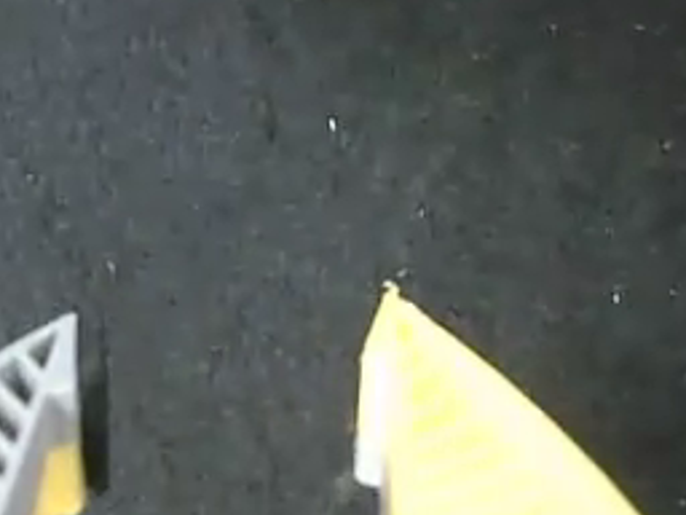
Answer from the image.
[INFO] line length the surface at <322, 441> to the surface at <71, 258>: 0.05 m
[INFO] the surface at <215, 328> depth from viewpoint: 0.20 m
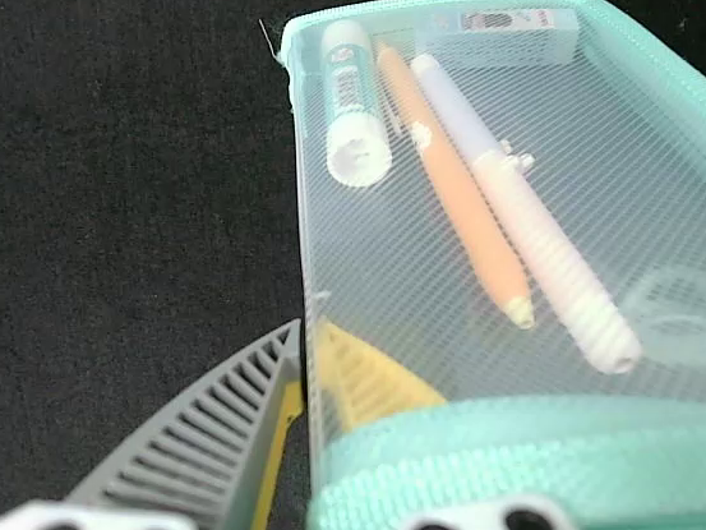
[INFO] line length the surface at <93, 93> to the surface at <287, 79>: 0.07 m
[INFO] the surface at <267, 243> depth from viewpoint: 0.22 m
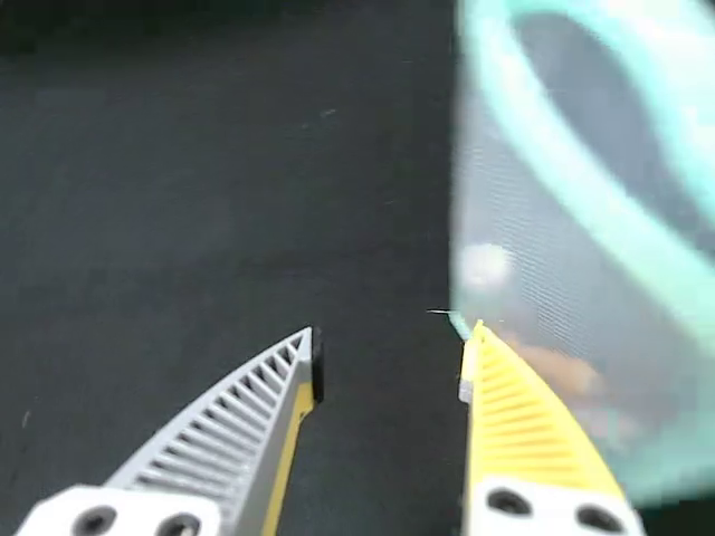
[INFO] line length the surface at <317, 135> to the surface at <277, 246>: 0.09 m
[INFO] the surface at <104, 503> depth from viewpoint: 0.07 m
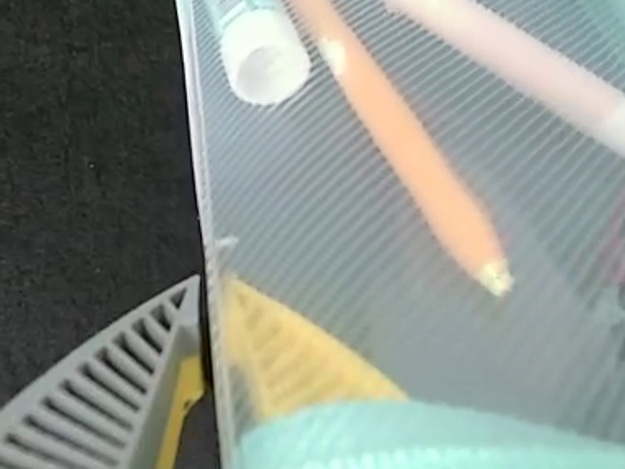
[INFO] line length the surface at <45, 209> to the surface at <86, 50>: 0.05 m
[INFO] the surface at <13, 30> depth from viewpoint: 0.20 m
